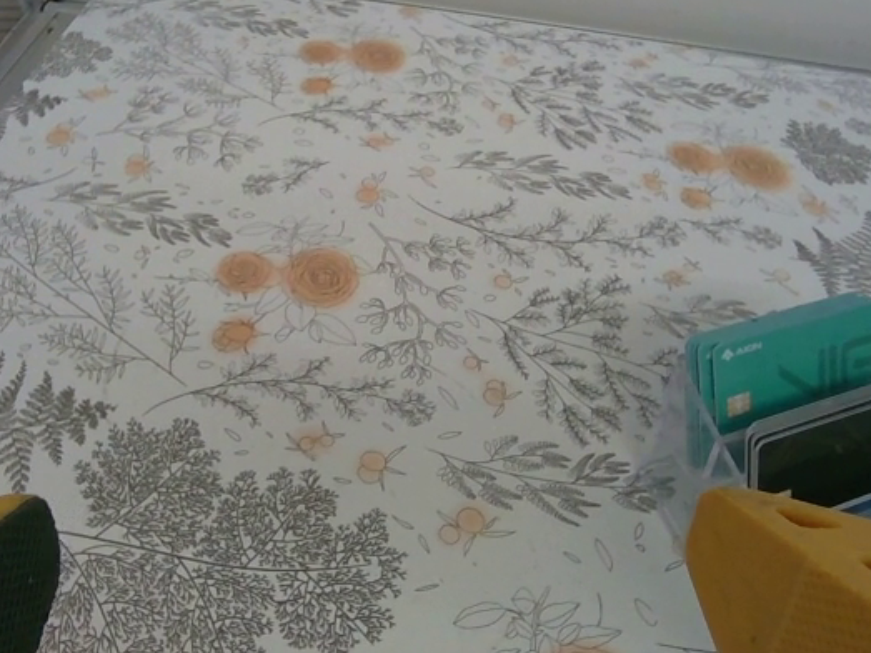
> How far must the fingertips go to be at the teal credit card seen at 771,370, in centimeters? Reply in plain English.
The teal credit card seen at 771,370 is located 23.0 centimeters from the end effector's fingertips.
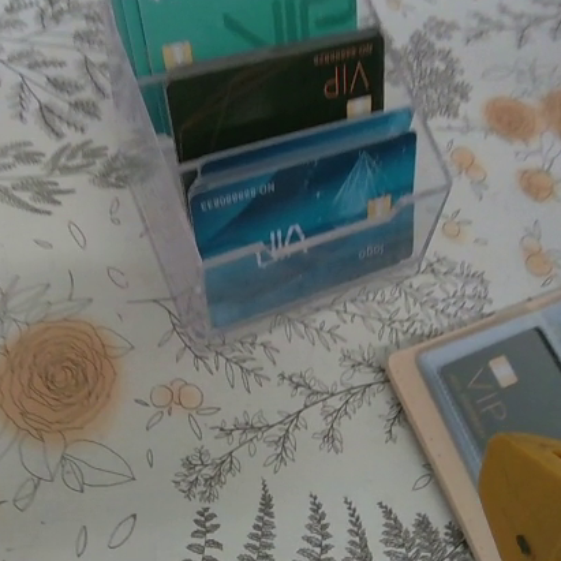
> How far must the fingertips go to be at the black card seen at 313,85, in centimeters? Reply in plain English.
The black card seen at 313,85 is located 14.8 centimeters from the end effector's fingertips.
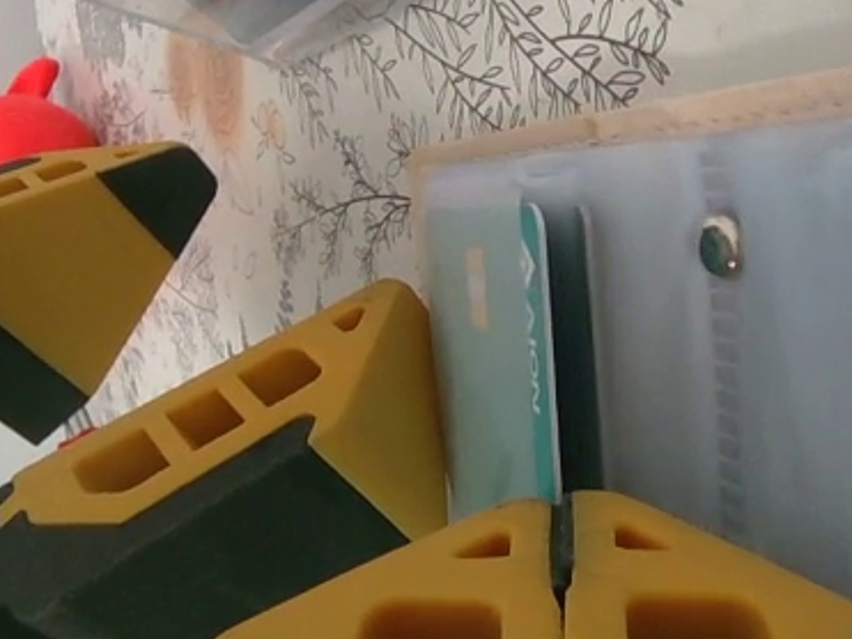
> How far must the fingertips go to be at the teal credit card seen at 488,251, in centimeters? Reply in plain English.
The teal credit card seen at 488,251 is located 4.2 centimeters from the end effector's fingertips.
